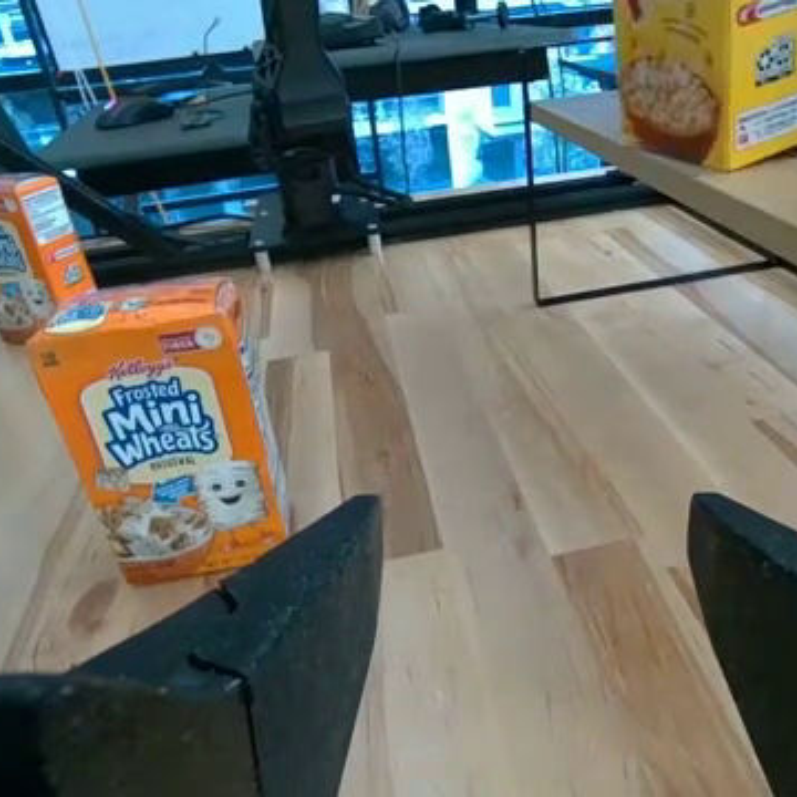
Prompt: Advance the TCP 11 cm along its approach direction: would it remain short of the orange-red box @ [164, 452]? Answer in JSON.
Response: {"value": true}

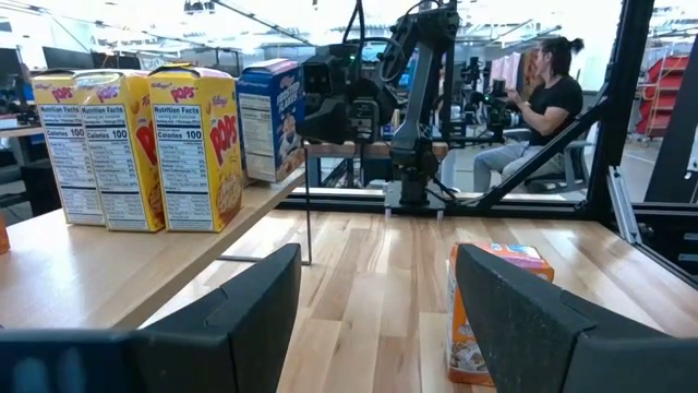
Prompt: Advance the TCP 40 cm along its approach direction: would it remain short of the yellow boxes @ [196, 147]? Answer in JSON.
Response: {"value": false}

